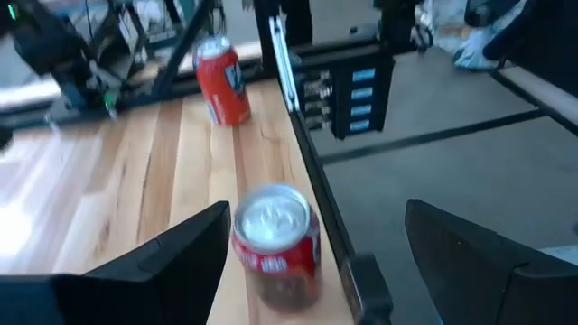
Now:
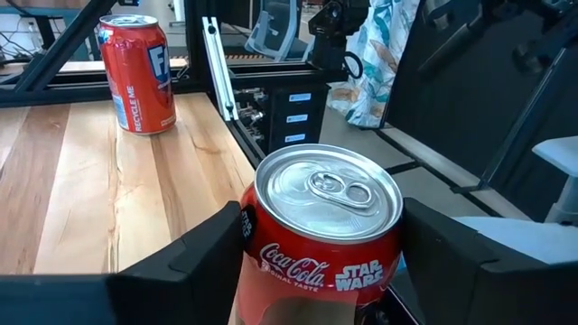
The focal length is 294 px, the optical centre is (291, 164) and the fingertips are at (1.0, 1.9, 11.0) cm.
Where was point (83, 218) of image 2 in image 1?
[191, 191]
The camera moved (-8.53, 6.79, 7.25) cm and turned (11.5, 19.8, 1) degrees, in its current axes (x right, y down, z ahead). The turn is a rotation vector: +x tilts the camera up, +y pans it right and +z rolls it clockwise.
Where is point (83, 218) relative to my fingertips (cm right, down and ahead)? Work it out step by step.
Match in image 1: (191, 191)
Lens distortion: small
Without the rotation = (191, 191) rotated by (-11.5, -19.8, -1) degrees = (49, 269)
Disparity in y = 269 - 218 = 51 px
Pixels from centre = 269 - 164 = 105 px
Depth = (focal length · move down - pixels from centre · move ahead) / disparity = (294 · 6.79 - 105 · 7.25) / 51 = (1996.26 - 761.25) / 51 = 1235.01 / 51 = 24.2 cm
Right of the camera ≈ -17.3 cm
Down from the camera ≈ 4.5 cm
Offset = (right, down, depth) - fingertips = (-17.3, 4.5, 24.2) - (1.0, 1.9, 11.0) = (-18.3, 2.6, 13.2) cm
Would the fingertips close on that exact spot? no
